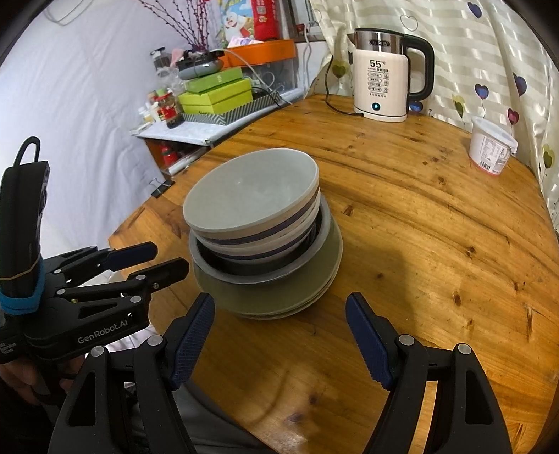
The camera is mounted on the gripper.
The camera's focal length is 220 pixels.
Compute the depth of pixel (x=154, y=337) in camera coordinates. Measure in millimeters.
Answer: 70 mm.
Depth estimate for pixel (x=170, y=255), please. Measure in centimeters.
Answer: It's roughly 26.5 cm from the lens.
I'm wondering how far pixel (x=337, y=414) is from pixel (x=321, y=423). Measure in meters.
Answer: ~0.015 m
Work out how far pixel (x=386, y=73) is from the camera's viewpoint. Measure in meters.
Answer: 0.349 m from the camera.
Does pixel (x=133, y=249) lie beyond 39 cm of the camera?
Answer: No
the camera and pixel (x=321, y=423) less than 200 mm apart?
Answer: Yes
